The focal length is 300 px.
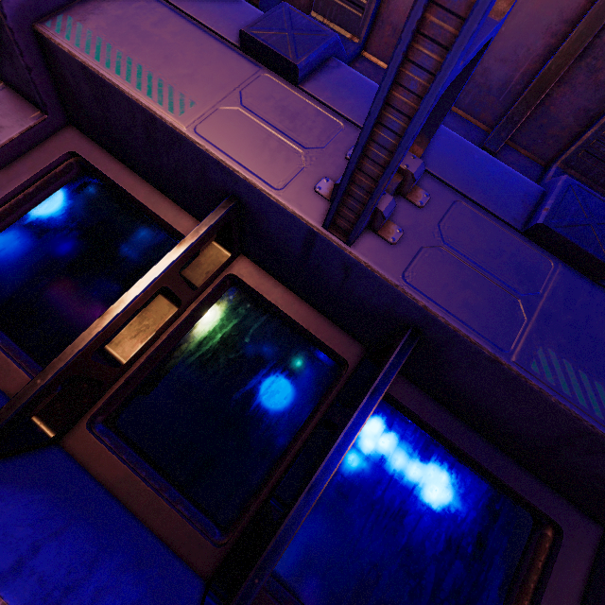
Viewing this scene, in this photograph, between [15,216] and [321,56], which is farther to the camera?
[15,216]

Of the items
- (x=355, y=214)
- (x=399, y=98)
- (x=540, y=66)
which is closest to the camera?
(x=399, y=98)

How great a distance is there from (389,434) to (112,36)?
110 inches

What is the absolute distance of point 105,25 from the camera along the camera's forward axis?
5.62 feet

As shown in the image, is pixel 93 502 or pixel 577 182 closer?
pixel 93 502

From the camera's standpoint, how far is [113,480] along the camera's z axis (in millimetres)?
1496

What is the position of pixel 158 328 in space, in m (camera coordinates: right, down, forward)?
(-0.80, 0.14, 1.67)

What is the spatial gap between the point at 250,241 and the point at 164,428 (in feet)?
3.92

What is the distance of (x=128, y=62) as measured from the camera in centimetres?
164

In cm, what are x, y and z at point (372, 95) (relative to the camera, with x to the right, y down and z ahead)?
(40, -118, 172)

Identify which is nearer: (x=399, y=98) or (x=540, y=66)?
(x=399, y=98)

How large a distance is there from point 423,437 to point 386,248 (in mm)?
1223

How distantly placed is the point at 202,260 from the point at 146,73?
3.38 feet

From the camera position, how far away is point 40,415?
149cm

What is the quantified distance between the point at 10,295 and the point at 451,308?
8.40 ft

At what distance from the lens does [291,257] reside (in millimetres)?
1675

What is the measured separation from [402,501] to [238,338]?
136 cm

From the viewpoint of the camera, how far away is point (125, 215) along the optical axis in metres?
2.14

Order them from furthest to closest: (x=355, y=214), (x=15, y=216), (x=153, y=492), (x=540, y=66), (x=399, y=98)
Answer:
(x=15, y=216), (x=540, y=66), (x=153, y=492), (x=355, y=214), (x=399, y=98)

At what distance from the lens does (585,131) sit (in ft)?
5.60

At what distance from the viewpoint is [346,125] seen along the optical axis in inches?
65.0

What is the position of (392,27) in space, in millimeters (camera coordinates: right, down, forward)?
(569, -1731, 1906)

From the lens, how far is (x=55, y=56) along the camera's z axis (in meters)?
1.72
